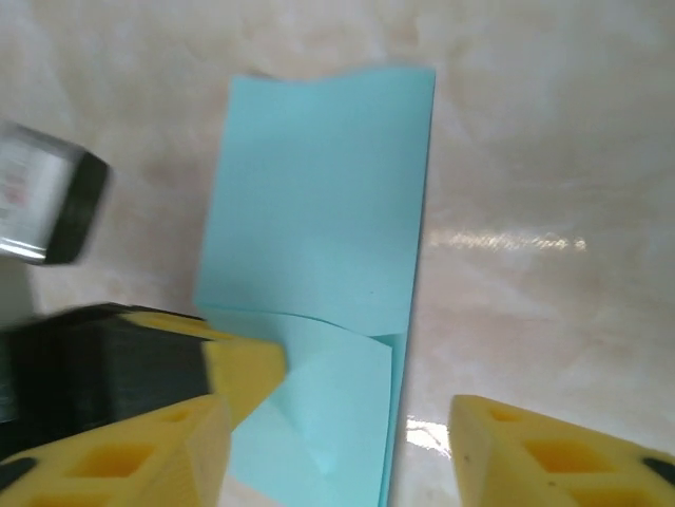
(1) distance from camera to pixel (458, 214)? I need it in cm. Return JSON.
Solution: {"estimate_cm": 14.0}
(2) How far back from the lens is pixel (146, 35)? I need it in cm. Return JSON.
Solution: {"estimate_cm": 22.1}
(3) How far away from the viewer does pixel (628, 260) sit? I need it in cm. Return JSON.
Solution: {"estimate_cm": 11.5}
